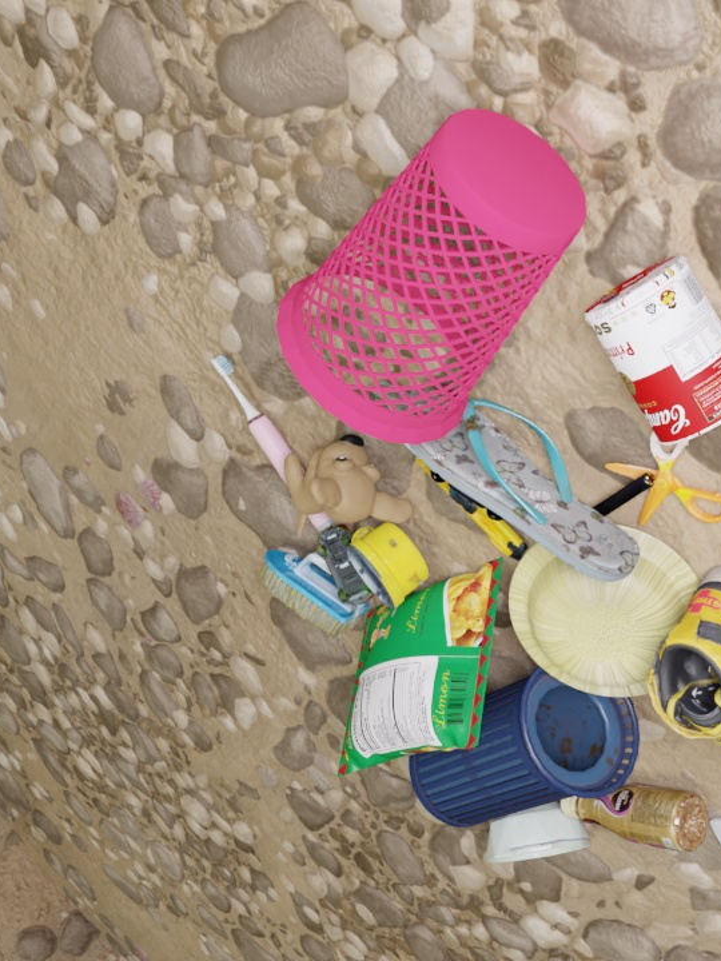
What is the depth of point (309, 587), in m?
1.38
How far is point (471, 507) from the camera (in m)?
1.20
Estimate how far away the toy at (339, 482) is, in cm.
126.6
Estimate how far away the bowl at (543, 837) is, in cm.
136.8
